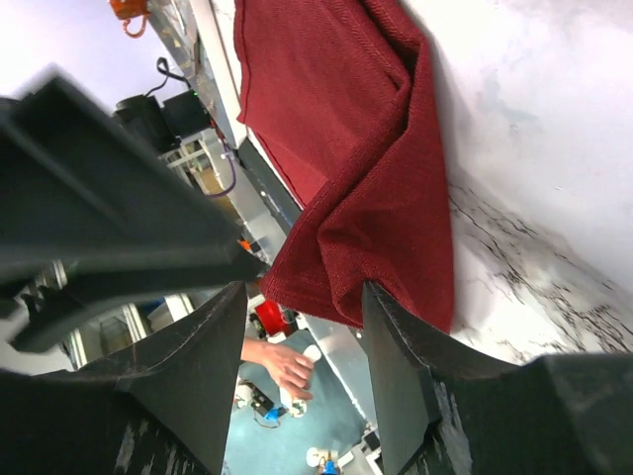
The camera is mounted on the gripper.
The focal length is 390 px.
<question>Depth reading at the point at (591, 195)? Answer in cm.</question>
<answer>10.2 cm</answer>
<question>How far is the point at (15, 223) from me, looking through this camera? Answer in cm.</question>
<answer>12.3 cm</answer>
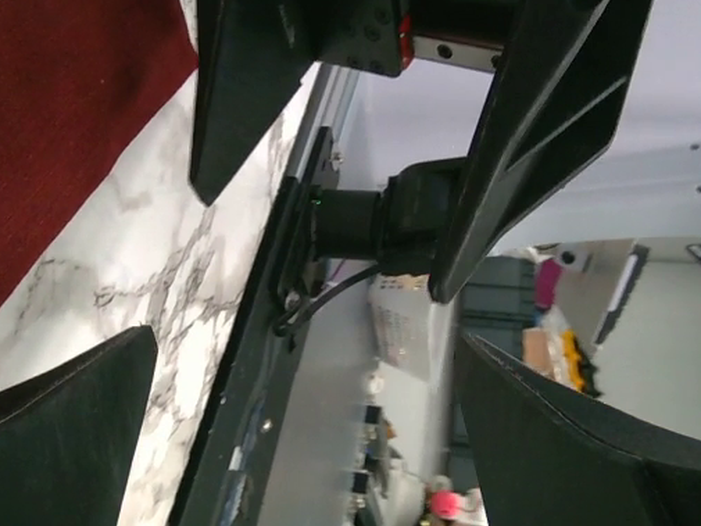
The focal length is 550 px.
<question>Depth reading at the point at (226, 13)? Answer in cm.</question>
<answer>16.7 cm</answer>
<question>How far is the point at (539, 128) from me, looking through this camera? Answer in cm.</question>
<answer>14.8 cm</answer>
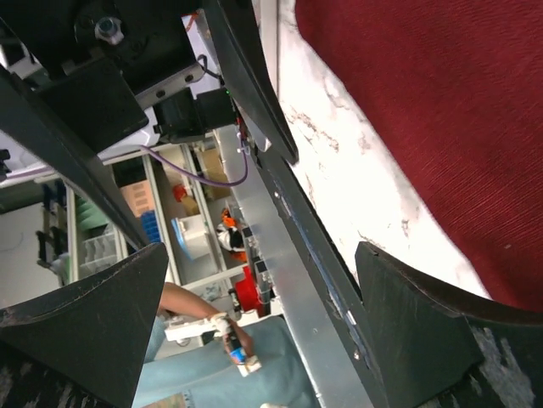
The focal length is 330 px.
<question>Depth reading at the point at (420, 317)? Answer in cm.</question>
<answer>8.5 cm</answer>
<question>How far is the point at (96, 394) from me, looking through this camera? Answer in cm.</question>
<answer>9.1 cm</answer>
